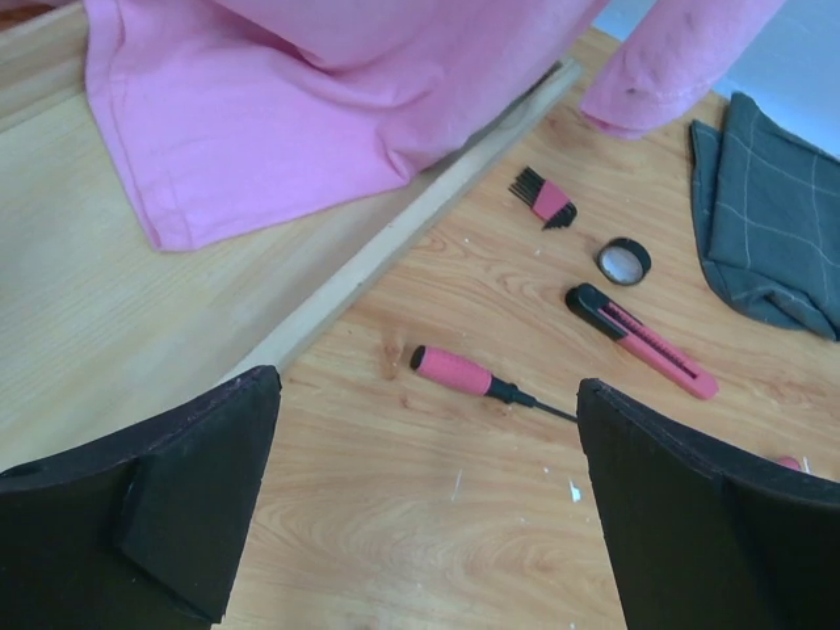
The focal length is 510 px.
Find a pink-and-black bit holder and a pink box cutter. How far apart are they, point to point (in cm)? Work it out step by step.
Pink-and-black bit holder: at (545, 200), depth ≈ 44.1 cm
Pink box cutter: at (643, 341), depth ≈ 42.0 cm
Offset in the image plane ≈ 14.3 cm
Depth offset = 44.1 - 42.0 = 2.1 cm
Total distance = √(offset in the image plane² + depth offset²) = √(14.3² + 2.1²) = 14.5 cm
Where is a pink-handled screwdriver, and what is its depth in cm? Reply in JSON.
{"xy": [475, 376], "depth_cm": 35.3}
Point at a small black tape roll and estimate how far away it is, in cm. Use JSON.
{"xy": [624, 260], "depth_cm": 42.7}
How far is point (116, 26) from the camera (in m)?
0.308
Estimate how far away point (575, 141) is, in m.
0.483
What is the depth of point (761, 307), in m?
0.479
